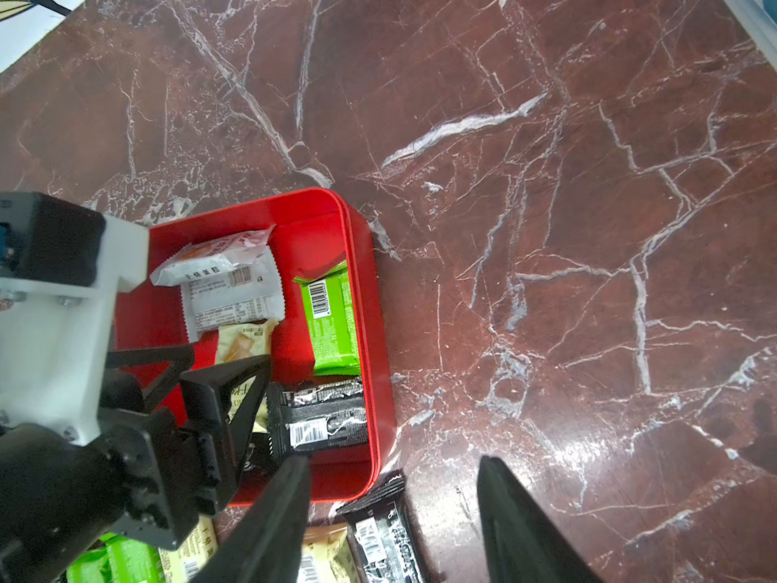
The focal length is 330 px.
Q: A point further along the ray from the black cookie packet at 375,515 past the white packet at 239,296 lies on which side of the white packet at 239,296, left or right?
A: left
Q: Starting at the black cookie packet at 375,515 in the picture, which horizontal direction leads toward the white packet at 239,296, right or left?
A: left
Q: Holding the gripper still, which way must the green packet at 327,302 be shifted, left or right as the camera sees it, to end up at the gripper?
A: right
